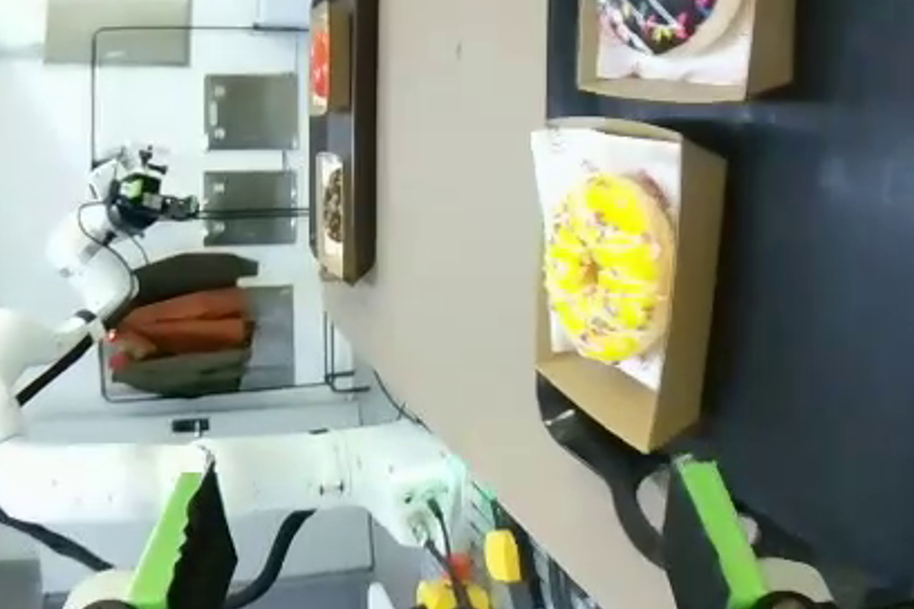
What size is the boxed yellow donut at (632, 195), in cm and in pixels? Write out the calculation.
Real size ≈ 15.1 cm
Opposite edges: (628, 122), (628, 442)
Size in the image = 442 - 122 = 320 px
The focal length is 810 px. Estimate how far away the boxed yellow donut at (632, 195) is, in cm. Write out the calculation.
Depth = focal length * real size / size in the image = 810 * 15.1 / 320 = 38.2 cm
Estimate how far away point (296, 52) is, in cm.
426.2
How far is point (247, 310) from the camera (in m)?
4.190
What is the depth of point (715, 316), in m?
0.357
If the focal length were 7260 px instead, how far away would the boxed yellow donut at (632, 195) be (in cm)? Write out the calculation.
Depth = focal length * real size / size in the image = 7260 * 15.1 / 320 = 342.6 cm
